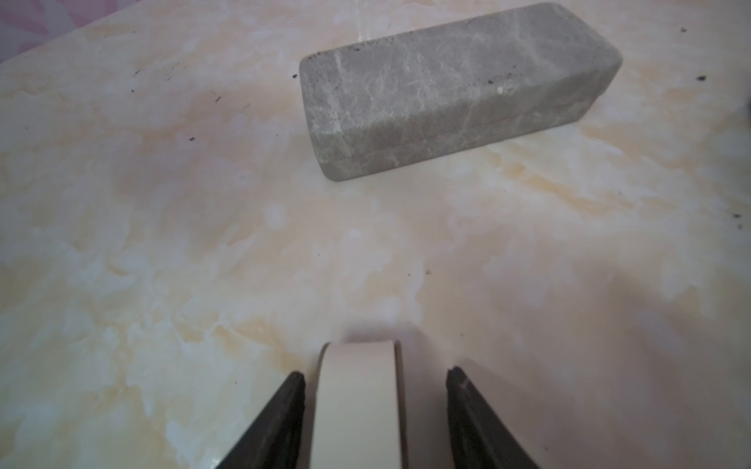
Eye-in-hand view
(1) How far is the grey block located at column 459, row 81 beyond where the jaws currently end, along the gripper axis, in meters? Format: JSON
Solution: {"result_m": 0.083}
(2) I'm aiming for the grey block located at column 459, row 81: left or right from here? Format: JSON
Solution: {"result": "right"}
